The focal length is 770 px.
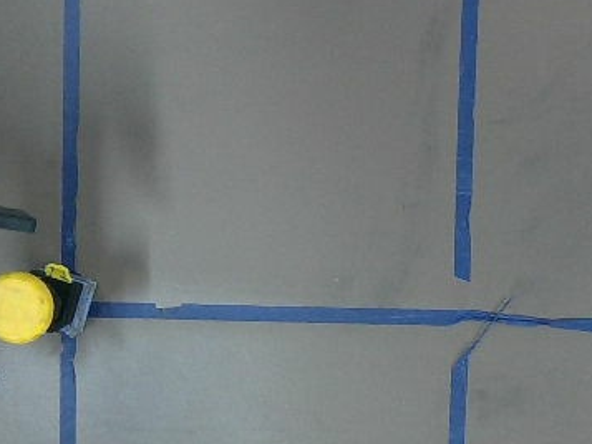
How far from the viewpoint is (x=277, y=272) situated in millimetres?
473

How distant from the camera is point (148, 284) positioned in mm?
479

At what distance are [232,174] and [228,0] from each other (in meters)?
0.105

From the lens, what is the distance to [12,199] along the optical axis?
48.9 cm

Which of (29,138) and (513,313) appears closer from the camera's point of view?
(513,313)

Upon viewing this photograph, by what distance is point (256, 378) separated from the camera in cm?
47.1

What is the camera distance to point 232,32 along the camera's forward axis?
48.1 cm

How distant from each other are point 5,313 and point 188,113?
161mm

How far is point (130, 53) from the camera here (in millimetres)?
486

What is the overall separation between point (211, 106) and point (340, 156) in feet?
0.277

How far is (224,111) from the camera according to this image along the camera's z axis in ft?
1.573

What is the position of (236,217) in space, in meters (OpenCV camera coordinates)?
(-0.036, -0.002, 0.476)

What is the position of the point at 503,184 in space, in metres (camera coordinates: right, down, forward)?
(0.125, -0.023, 0.463)

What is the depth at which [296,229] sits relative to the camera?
47.3 cm

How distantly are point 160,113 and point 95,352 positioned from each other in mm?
152

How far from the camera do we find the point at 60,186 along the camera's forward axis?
0.487 m

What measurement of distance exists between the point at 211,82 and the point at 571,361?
0.278 m

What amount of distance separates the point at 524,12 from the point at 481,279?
0.162m

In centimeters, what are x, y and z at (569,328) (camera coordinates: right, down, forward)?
(16.6, 6.5, 45.6)
